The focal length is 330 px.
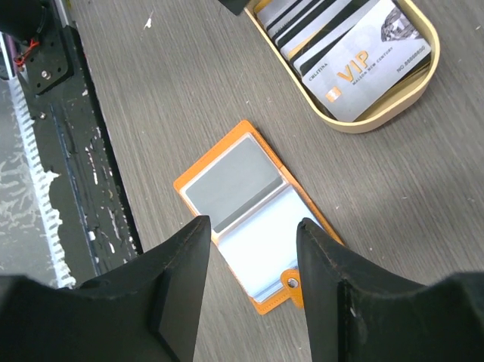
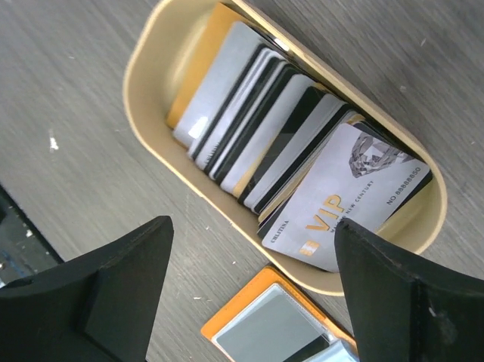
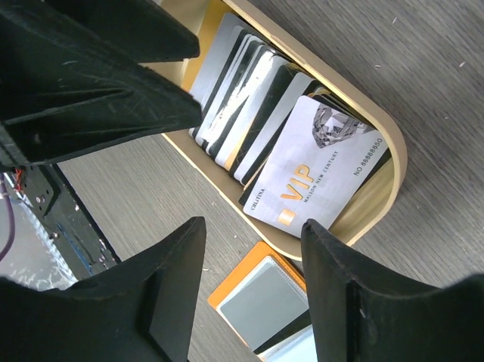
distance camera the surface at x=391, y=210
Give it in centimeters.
20.3 cm

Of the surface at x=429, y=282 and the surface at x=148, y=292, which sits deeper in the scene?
The surface at x=429, y=282

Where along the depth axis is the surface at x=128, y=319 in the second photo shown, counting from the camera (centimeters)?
10.2 cm

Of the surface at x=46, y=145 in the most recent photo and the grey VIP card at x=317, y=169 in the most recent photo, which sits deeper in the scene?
The grey VIP card at x=317, y=169 in the most recent photo

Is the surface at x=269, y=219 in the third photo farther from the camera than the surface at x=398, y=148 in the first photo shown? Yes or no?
No

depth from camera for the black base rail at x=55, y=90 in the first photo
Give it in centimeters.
43.9 cm

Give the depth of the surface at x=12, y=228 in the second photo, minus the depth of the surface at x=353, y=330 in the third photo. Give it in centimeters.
30.0 cm

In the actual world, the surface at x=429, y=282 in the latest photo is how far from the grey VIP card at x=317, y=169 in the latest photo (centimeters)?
10.6 cm

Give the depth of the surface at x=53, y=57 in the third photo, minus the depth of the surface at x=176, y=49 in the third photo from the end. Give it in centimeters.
-24.1 cm

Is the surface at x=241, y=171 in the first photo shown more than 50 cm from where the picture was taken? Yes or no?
No

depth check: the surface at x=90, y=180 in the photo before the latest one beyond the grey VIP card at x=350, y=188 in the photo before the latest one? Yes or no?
Yes

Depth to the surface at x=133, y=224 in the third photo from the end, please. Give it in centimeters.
37.7 cm

